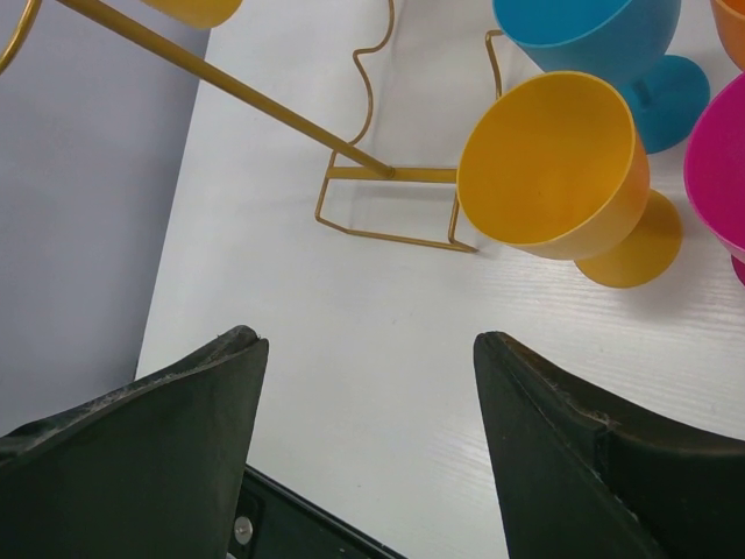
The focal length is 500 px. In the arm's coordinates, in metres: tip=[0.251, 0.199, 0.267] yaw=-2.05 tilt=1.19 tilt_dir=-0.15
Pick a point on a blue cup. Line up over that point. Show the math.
Blue cup: at (601, 37)
Going straight down, the gripper lands at: (607, 363)
Offset right in the picture ≈ 0.050 m
Offset up in the picture ≈ 0.142 m
Picture right, in the arm's axes = (cos(yaw), sin(yaw)) = (cos(-2.05), sin(-2.05)) = (-0.461, -0.887)
Picture up, in the arm's axes = (-sin(yaw), cos(yaw)) = (0.887, -0.461)
Move = offset right × picture right + offset up × picture up = 0.050 × (-0.461, -0.887) + 0.142 × (0.887, -0.461) = (0.103, -0.110) m
Goal = tip + move = (0.251, 0.199) + (0.103, -0.110) = (0.354, 0.089) m
Distance to move = √(0.103² + (-0.110)²) = 0.151 m
Lined up before moving (within 0.02 m)? 0.151 ≥ 0.02, so no
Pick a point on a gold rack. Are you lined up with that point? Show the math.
Gold rack: at (375, 169)
Going straight down, the gripper lands at: (607, 363)
Offset right in the picture ≈ -0.155 m
Offset up in the picture ≈ 0.163 m
Picture right, in the arm's axes = (cos(yaw), sin(yaw)) = (cos(-2.05), sin(-2.05)) = (-0.461, -0.887)
Picture up, in the arm's axes = (-sin(yaw), cos(yaw)) = (0.887, -0.461)
Move = offset right × picture right + offset up × picture up = -0.155 × (-0.461, -0.887) + 0.163 × (0.887, -0.461) = (0.216, 0.062) m
Goal = tip + move = (0.251, 0.199) + (0.216, 0.062) = (0.467, 0.261) m
Distance to move = √(0.216² + 0.062²) = 0.225 m
Lined up (within 0.02 m)? 0.225 ≥ 0.02, so no
